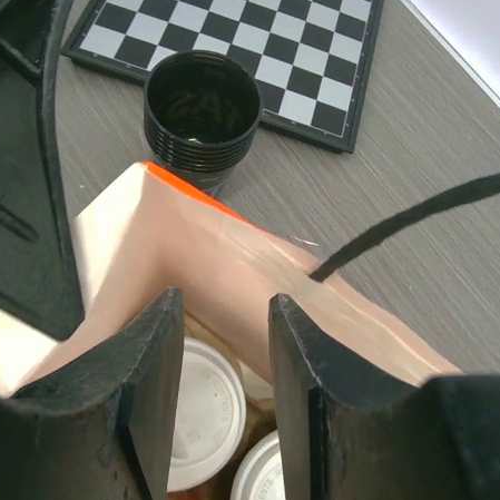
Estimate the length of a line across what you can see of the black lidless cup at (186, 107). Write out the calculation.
Physical size ≈ 9.2 cm
Endpoints: (147, 82), (249, 146)
Apparent size = √((249 - 147)² + (146 - 82)²) = 120 px
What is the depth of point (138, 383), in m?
0.08
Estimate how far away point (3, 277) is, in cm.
14.6
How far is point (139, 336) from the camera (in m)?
0.10
